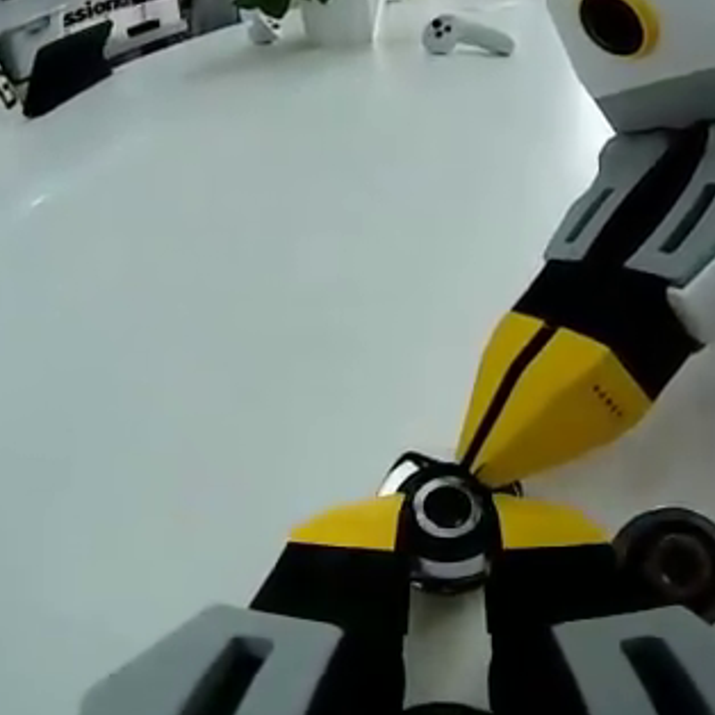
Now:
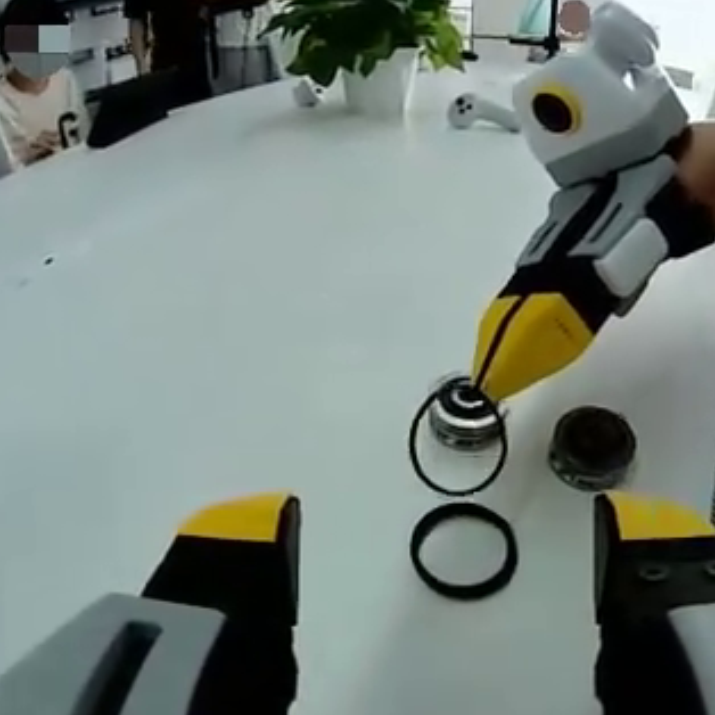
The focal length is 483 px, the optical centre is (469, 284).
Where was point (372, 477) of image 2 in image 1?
hidden
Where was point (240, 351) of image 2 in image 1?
[116, 399]
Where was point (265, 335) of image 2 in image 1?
[150, 370]
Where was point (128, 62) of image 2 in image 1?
[90, 25]
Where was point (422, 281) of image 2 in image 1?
[379, 265]
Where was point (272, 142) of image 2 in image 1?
[214, 87]
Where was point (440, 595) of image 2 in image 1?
out of view
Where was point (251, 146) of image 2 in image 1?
[190, 94]
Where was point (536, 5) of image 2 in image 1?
out of view
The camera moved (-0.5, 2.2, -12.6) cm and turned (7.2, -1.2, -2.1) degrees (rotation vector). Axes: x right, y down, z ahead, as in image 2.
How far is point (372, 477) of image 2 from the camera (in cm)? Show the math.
Same point in image 1: hidden, so can't triangulate
Estimated depth ≈ 21.8 cm
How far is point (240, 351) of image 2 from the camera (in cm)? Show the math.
Same point in image 1: (116, 399)
Lens distortion: too large to triangulate
Estimated depth ≈ 29.0 cm
